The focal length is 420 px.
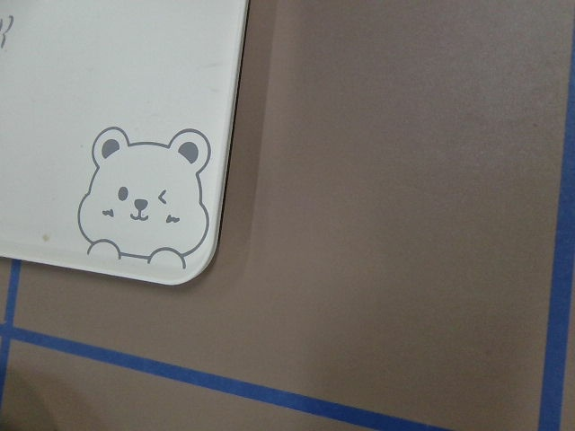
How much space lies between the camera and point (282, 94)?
0.29 metres

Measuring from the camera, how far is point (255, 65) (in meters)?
0.30

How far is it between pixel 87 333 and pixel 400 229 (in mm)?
247

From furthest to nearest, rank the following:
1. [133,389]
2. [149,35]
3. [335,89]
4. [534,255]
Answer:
[149,35] > [133,389] > [335,89] > [534,255]

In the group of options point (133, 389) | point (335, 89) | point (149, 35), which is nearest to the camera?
point (335, 89)

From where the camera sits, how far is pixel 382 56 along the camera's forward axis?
0.896 feet

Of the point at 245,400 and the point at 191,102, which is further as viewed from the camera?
the point at 191,102

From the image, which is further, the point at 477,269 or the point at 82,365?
the point at 82,365

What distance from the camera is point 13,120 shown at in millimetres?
365

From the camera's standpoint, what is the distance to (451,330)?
244 mm

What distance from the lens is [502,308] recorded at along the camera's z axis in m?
0.24

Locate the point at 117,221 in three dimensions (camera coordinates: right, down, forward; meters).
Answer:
(-0.132, 0.006, 0.321)

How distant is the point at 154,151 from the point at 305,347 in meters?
0.18

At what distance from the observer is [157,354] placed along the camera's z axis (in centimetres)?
30.0

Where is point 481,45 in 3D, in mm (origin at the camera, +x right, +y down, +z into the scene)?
(118, -104, 255)

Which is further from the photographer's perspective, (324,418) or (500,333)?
(324,418)

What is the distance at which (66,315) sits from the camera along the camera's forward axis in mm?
328

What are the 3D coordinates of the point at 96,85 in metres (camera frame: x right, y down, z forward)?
(-0.158, -0.106, 0.341)

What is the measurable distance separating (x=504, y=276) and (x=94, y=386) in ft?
0.97

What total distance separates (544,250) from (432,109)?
105 mm

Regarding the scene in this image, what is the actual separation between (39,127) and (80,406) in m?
0.23

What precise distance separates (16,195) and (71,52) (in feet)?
0.43

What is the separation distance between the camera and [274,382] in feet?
0.89
